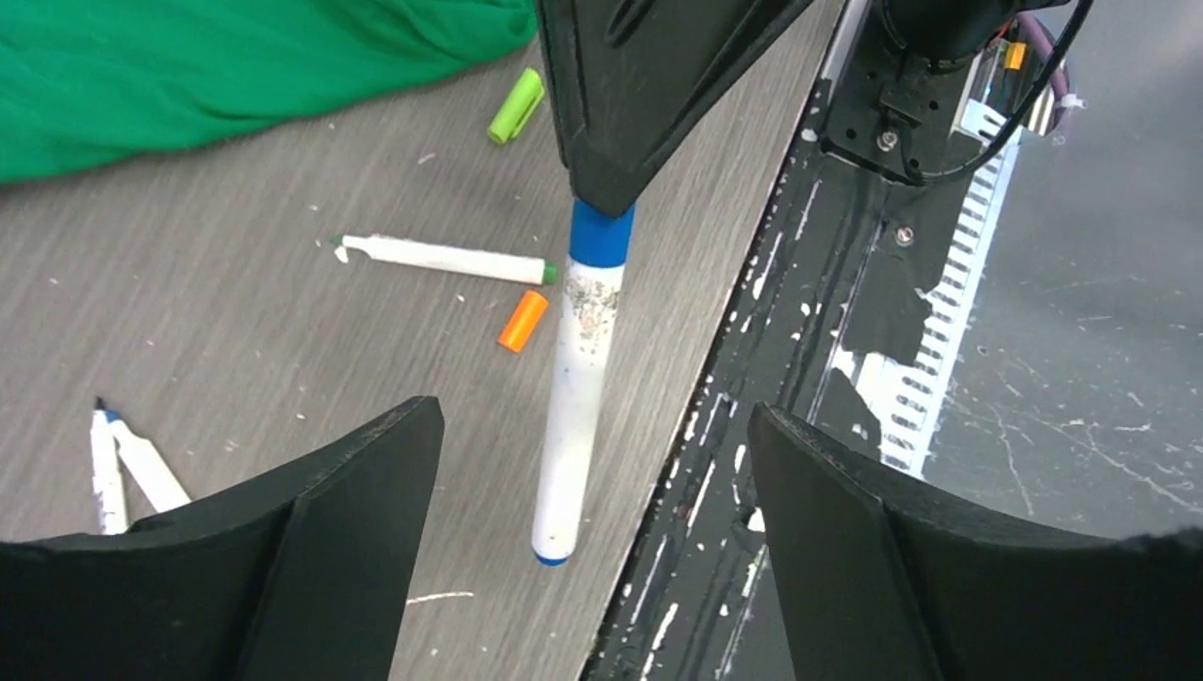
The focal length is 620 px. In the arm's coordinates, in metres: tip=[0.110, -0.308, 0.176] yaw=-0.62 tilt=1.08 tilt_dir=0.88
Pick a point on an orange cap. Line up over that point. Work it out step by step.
Orange cap: pixel (532, 305)
Where the gripper would land: (582, 423)
Offset right in the image ≈ -0.012 m
Offset up in the image ≈ 0.068 m
Image right, in the arm's axes = (cos(yaw), sin(yaw)) = (cos(-0.62), sin(-0.62)) = (0.814, -0.581)
Image up, in the arm's axes = (-sin(yaw), cos(yaw)) = (0.581, 0.814)
Move = offset right × image right + offset up × image up = -0.012 × (0.814, -0.581) + 0.068 × (0.581, 0.814) = (0.030, 0.062) m
Goal = tip + move = (0.110, -0.308) + (0.030, 0.062) = (0.140, -0.246) m
Distance to move = √(0.030² + 0.062²) = 0.069 m
Lined up to begin with (within 0.02 m)? 0.069 ≥ 0.02, so no
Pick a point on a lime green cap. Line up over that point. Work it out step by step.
Lime green cap: pixel (528, 91)
Where the gripper would land: (582, 423)
Offset right in the image ≈ -0.017 m
Offset up in the image ≈ 0.182 m
Image right, in the arm's axes = (cos(yaw), sin(yaw)) = (cos(-0.62), sin(-0.62)) = (0.814, -0.581)
Image up, in the arm's axes = (-sin(yaw), cos(yaw)) = (0.581, 0.814)
Move = offset right × image right + offset up × image up = -0.017 × (0.814, -0.581) + 0.182 × (0.581, 0.814) = (0.092, 0.158) m
Goal = tip + move = (0.110, -0.308) + (0.092, 0.158) = (0.202, -0.150) m
Distance to move = √(0.092² + 0.158²) = 0.183 m
Lined up to begin with (within 0.02 m)? 0.183 ≥ 0.02, so no
